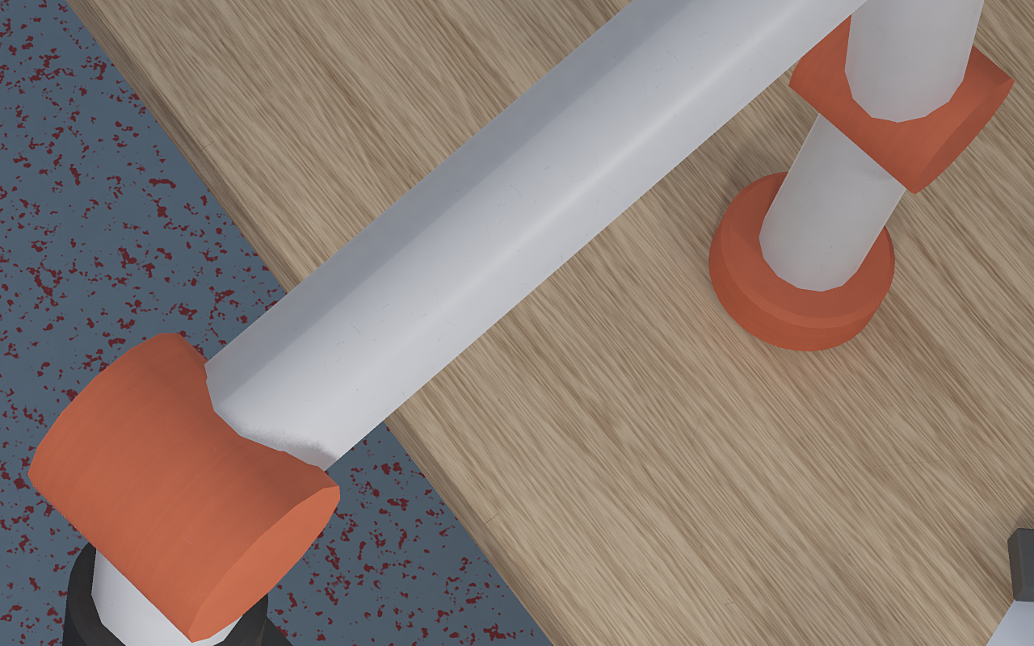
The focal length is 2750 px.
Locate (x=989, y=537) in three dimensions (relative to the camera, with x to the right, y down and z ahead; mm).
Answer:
(252, 114, 1465)

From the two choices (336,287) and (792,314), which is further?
(792,314)

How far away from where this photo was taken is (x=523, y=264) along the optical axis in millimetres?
975

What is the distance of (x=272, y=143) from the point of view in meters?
1.50

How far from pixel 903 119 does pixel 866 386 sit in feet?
0.74

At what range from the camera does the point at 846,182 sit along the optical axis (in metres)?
1.38

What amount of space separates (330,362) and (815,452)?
1.856ft

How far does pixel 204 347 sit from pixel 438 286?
3.968 ft

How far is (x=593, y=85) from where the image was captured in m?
0.98

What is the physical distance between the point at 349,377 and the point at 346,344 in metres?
0.01

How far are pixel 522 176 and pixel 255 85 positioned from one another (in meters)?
0.57

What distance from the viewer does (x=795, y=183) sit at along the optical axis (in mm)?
1424

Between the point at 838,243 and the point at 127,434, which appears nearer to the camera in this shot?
the point at 127,434

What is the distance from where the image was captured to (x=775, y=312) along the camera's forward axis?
1.47 meters

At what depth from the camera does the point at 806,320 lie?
146.8 centimetres

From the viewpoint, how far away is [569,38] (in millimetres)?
1567

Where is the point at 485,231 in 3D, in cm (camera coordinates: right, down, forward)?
(-1.1, -3.2, 96.7)

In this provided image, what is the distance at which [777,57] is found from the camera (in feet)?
3.28

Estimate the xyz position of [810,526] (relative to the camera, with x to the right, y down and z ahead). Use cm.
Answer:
(15.5, 10.7, 144.8)

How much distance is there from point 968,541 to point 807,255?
0.17 metres
